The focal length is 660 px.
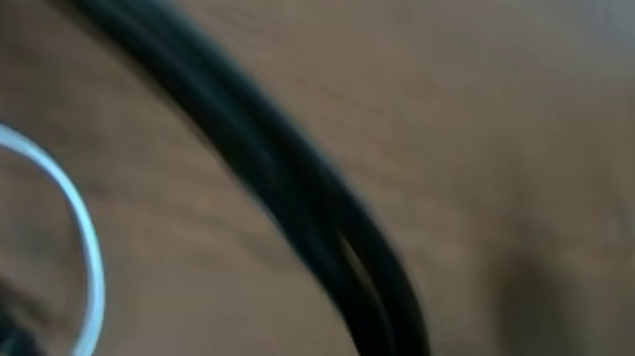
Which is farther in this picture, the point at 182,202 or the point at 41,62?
the point at 182,202

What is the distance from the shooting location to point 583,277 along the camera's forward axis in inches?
17.34

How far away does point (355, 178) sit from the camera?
0.998ft

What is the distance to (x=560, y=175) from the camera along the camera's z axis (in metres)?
0.433

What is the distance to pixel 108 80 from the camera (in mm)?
236

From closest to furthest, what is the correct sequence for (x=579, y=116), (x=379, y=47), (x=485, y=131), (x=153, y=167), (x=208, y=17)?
1. (x=153, y=167)
2. (x=208, y=17)
3. (x=379, y=47)
4. (x=485, y=131)
5. (x=579, y=116)

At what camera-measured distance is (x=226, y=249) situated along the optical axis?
0.258 m

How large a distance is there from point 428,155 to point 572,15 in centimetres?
21.5

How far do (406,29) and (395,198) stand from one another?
8.9 cm

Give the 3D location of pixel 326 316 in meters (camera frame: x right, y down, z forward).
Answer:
(0.005, 0.059, 0.285)

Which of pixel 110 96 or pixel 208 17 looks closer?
pixel 110 96

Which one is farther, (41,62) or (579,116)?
(579,116)

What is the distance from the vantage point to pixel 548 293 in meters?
0.406

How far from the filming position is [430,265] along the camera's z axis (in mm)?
332

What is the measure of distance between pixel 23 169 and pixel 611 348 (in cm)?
40.8

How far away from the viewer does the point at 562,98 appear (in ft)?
1.464

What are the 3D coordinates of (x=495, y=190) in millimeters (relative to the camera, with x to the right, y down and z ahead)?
(105, 7, 379)

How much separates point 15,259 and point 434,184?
0.197 meters

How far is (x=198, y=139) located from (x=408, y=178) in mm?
116

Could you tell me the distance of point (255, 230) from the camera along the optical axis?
0.267 m

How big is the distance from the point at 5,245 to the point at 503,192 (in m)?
0.264

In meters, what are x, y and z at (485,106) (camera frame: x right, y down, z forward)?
(0.099, -0.042, 0.380)

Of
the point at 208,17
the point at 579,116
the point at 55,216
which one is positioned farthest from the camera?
the point at 579,116
